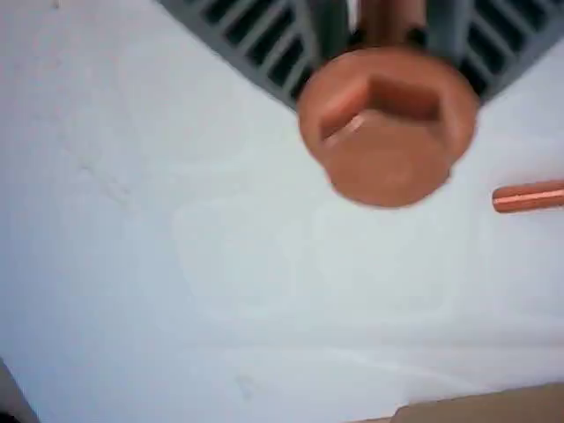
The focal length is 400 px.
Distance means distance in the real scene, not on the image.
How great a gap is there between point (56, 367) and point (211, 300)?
9.5 centimetres

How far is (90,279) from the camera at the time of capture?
248 mm

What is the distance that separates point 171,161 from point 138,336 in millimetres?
114

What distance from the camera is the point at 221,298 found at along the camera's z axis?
270 mm

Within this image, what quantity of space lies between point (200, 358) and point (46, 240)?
0.120 m

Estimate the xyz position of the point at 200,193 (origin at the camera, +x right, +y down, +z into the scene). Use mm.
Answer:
(-50, -9, 275)

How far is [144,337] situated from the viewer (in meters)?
0.247

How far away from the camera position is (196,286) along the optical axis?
267 mm

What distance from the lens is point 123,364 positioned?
0.783 feet

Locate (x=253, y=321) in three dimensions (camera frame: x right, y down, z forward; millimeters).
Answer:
(-13, 78, 271)

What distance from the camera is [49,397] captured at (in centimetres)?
22.0

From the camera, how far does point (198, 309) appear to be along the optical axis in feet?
0.864

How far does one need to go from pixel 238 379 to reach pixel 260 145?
151 millimetres

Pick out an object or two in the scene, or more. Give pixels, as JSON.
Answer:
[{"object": "bolt", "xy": [388, 123]}]

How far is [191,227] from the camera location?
0.277m
